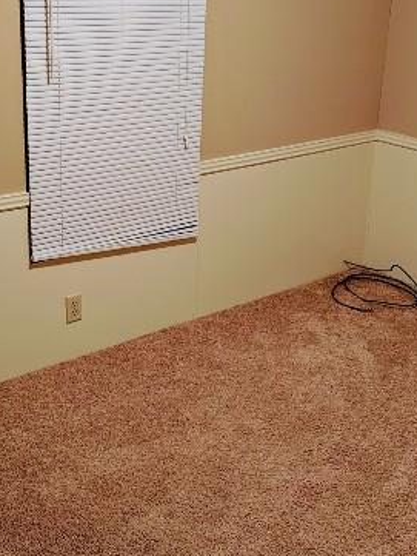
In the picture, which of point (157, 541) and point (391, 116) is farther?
point (391, 116)

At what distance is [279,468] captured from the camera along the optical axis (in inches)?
112

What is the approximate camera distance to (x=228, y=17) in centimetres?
344

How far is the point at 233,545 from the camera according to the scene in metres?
2.49

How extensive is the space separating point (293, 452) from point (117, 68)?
1631 millimetres

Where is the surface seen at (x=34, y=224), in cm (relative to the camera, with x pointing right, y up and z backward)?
(-69, 22, -313)

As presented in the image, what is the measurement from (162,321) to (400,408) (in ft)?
3.83

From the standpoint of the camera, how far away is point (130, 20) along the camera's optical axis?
3.09 metres

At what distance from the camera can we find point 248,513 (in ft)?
8.64

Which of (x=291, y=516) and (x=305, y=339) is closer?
(x=291, y=516)

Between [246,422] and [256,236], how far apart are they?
46.0 inches

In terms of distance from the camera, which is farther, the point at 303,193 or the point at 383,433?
the point at 303,193

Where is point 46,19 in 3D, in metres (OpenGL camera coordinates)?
(-0.60, 0.96, -2.87)

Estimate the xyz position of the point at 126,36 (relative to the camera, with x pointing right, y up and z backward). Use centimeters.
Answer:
(-33, 97, -310)

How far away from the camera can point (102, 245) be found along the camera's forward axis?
11.0 feet

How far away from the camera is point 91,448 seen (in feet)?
9.55

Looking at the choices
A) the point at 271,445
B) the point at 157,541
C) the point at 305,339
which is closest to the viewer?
the point at 157,541

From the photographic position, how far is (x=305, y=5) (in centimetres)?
370

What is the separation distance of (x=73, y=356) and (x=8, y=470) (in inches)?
31.4

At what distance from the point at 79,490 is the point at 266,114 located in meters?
1.98

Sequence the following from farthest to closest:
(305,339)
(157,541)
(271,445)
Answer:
1. (305,339)
2. (271,445)
3. (157,541)

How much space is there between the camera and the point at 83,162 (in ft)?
10.4

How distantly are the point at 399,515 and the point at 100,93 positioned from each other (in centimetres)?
190
